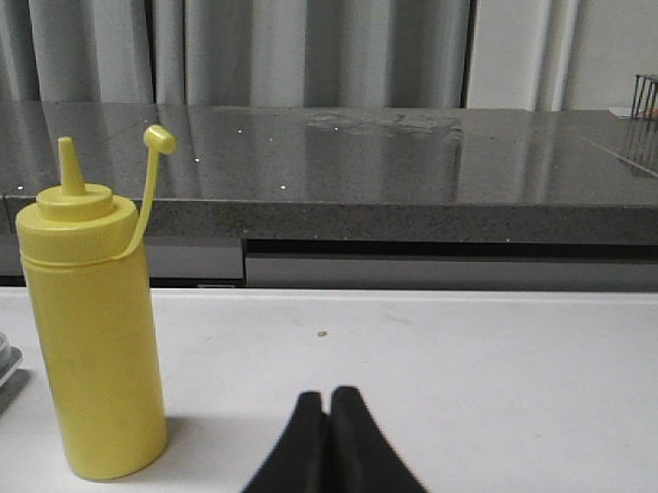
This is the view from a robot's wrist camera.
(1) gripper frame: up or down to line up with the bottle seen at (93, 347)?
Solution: You'd move down.
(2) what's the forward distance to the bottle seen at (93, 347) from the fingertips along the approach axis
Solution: 189 mm forward.
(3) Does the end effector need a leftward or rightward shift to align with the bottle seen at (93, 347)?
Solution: Left, I think.
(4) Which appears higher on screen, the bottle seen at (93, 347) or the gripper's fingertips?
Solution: In the shot, the bottle seen at (93, 347) appears higher than the gripper's fingertips.
